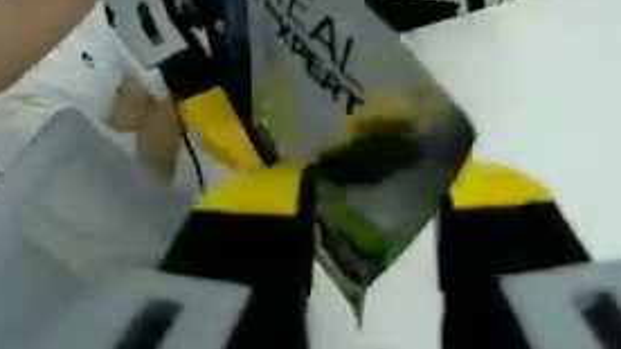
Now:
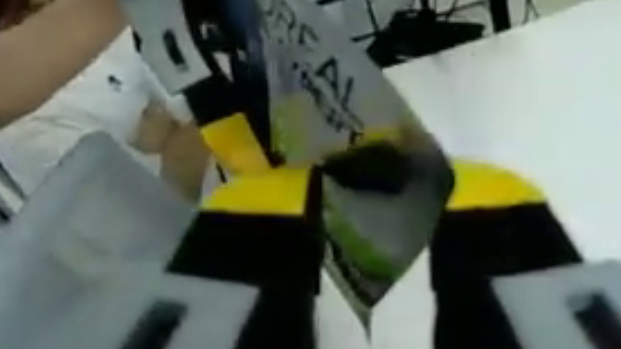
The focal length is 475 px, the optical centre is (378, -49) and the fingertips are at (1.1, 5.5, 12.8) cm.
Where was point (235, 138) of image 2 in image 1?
[213, 113]
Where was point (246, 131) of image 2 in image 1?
[225, 106]
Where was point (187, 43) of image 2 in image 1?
[162, 16]
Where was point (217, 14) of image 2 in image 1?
out of view
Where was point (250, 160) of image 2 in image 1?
[230, 137]
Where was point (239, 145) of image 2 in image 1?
[218, 120]
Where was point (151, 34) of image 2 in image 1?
[125, 7]
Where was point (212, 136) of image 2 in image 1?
[189, 112]
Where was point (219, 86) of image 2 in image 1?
[196, 59]
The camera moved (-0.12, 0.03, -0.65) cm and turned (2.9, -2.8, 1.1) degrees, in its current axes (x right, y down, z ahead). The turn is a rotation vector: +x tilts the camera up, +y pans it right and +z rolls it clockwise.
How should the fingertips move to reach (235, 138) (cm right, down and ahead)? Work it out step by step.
Same point in image 1: (213, 113)
Lens distortion: too large to triangulate
Depth ≈ 17.3 cm
Right of the camera ≈ -5.7 cm
Down from the camera ≈ 7.5 cm
From the fingertips = (right, down, depth) − fingertips = (-5.7, 7.5, 17.3) − (1.1, 5.5, 12.8) = (-6.8, 2.0, 4.5) cm
Between the fingers? no
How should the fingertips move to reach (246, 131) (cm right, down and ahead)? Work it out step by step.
Same point in image 1: (225, 106)
Lens distortion: too large to triangulate
Depth ≈ 17.5 cm
Right of the camera ≈ -5.3 cm
Down from the camera ≈ 7.2 cm
From the fingertips = (right, down, depth) − fingertips = (-5.3, 7.2, 17.5) − (1.1, 5.5, 12.8) = (-6.4, 1.7, 4.7) cm
Between the fingers? no
